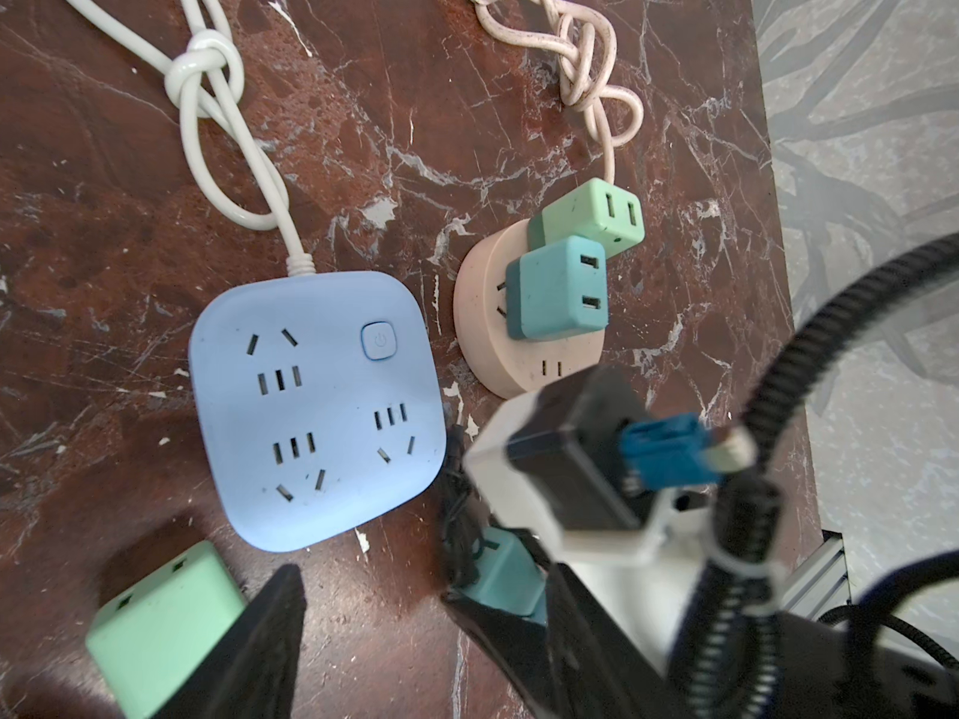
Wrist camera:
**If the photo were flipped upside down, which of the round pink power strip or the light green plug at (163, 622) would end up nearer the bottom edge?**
The round pink power strip

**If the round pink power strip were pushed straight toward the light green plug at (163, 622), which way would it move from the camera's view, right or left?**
Left

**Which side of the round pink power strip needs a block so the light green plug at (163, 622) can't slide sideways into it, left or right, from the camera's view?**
Left

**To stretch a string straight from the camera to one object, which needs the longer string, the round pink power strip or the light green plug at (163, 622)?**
The round pink power strip

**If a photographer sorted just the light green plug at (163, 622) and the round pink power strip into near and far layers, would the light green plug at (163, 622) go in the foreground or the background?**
The foreground

